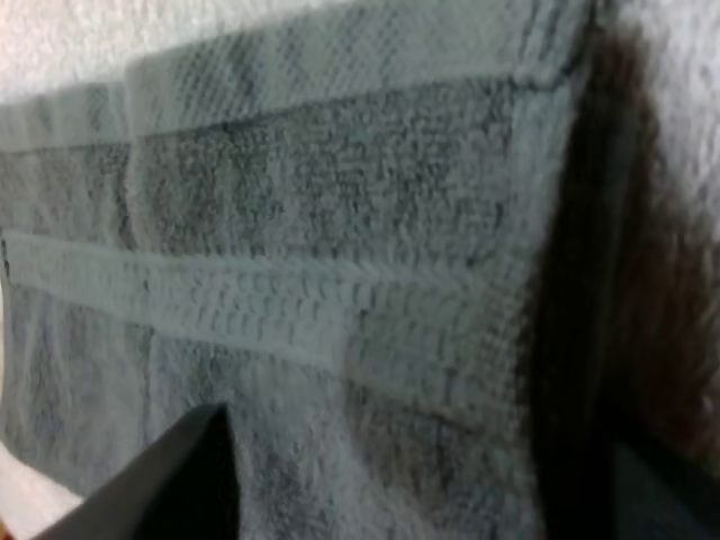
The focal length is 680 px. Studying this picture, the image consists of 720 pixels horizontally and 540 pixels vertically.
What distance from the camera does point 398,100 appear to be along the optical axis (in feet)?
0.357

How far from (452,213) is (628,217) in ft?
0.083

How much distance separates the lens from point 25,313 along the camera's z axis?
0.266m

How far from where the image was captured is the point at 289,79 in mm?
128

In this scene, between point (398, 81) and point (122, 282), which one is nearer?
point (398, 81)

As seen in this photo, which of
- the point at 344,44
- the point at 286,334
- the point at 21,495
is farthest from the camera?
the point at 21,495

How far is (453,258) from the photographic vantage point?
10.7 centimetres

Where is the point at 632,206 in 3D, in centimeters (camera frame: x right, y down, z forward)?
(3.6, -1.0, 9.5)

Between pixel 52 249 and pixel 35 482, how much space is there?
0.208m

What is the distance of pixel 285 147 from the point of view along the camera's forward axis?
131 millimetres

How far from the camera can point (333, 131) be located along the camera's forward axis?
0.121 meters

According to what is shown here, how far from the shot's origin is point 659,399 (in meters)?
0.097

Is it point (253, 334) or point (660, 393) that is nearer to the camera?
point (660, 393)

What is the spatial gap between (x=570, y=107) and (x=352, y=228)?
47mm

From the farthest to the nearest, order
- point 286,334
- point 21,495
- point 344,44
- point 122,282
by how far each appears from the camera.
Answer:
point 21,495, point 122,282, point 286,334, point 344,44

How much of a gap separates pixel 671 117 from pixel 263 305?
0.087 metres

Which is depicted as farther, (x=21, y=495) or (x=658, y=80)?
(x=21, y=495)

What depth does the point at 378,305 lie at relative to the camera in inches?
4.69

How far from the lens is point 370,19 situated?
11.5cm

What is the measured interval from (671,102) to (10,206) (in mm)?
240

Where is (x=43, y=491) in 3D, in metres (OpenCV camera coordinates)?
(-0.177, 0.115, 0.377)

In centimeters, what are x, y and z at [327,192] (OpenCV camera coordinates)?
(-0.7, -1.6, 12.6)

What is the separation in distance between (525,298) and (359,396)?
42mm
